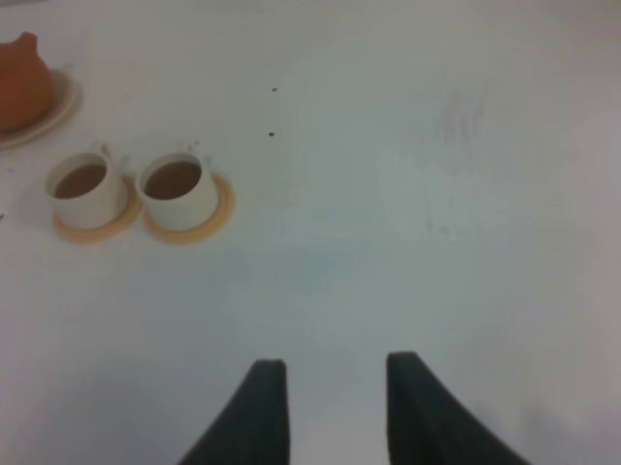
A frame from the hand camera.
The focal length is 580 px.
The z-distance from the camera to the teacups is 45.6 cm.
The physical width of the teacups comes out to 5.5 cm.
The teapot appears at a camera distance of 52.5 cm.
